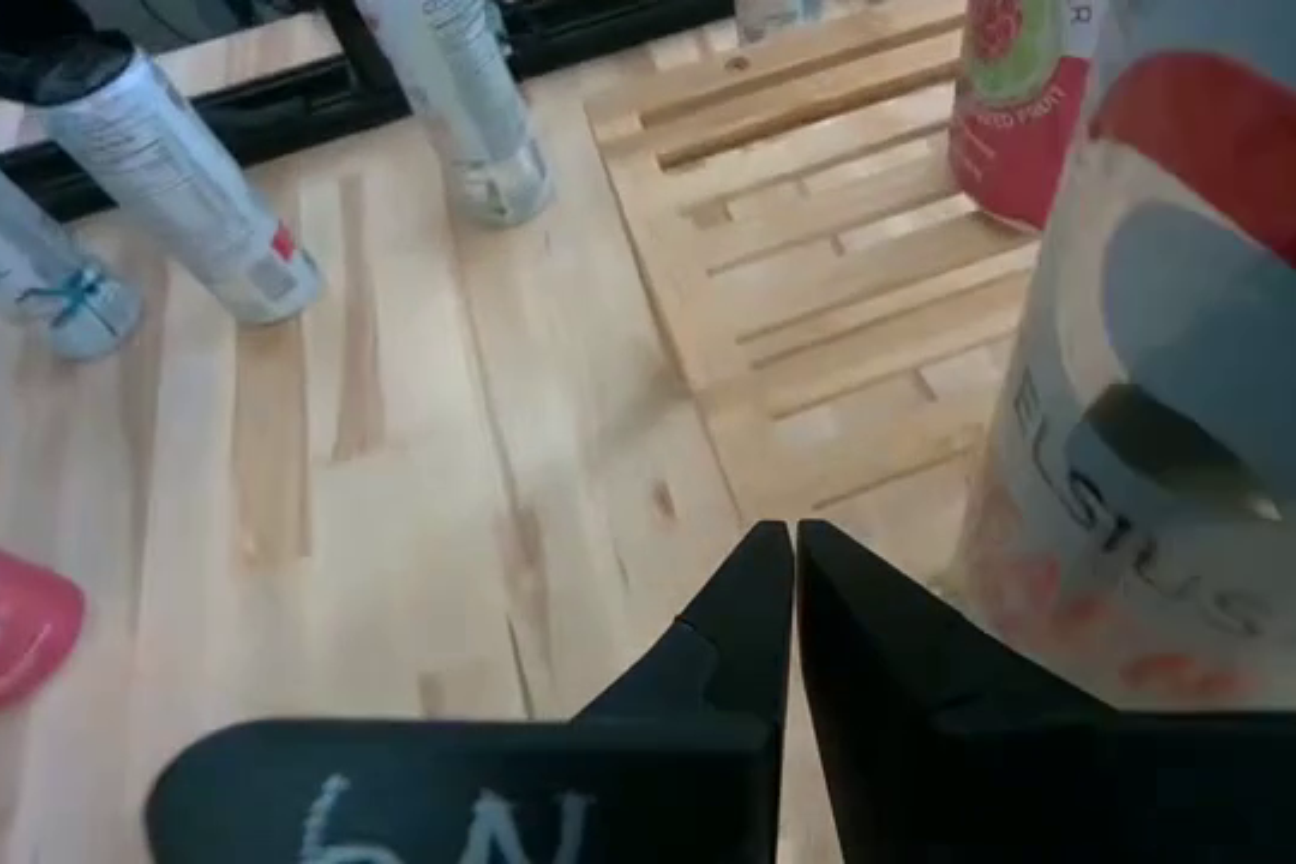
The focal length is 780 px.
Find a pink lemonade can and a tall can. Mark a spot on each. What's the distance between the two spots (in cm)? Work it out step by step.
Pink lemonade can: at (22, 598), depth ≈ 33.8 cm
Tall can: at (118, 116), depth ≈ 35.0 cm
Gap in the image plane ≈ 21.9 cm
Depth gap = 35.0 − 33.8 = 1.2 cm
Total distance = √(gap in the image plane² + depth gap²) = √(21.9² + 1.2²) = 21.9 cm
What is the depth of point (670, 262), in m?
0.23
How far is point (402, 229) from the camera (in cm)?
50.0
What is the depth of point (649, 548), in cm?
36.3
